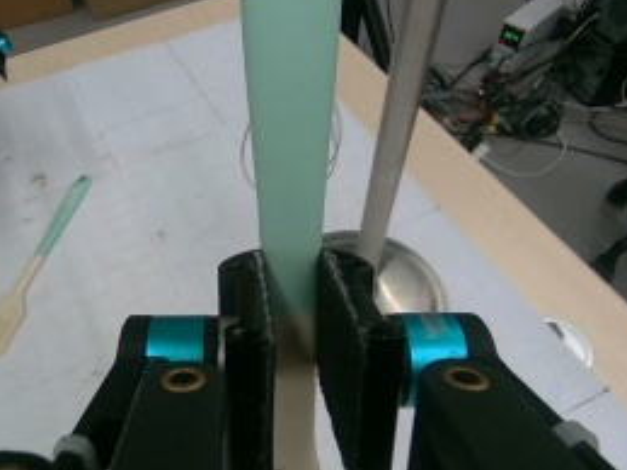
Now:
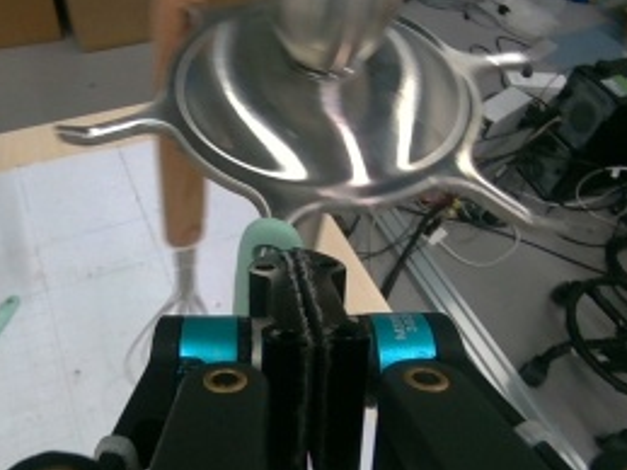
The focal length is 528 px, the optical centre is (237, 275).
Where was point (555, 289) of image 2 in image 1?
[611, 190]
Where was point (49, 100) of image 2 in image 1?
hidden
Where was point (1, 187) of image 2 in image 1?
[55, 87]
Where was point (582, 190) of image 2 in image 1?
out of view
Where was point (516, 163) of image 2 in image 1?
[553, 72]
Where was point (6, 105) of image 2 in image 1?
hidden
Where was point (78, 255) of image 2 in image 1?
[143, 135]
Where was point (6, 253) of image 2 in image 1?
[70, 141]
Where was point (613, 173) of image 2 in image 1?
out of view
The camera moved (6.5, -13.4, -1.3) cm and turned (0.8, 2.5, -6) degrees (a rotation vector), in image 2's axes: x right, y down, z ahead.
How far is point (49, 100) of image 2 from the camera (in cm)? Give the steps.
Same point in image 1: hidden, so can't triangulate
Depth by eye ≈ 172.2 cm
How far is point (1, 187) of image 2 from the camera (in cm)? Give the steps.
Same point in image 1: (55, 87)
Lens distortion: small
Without the rotation = (55, 87) rotated by (-0.8, -2.5, 6) degrees = (51, 73)
Parallax in y = 73 - 187 = -114 px
Pixels from centre = 73 - 275 = -202 px
Depth = (focal length × move down - pixels from centre × move ahead) / parallax = (528 × (-13.4) - (-202) × (-1.3)) / (-114) = (-7075.2 - 262.6) / (-114) = -7337.8 / (-114) = 64.4 cm
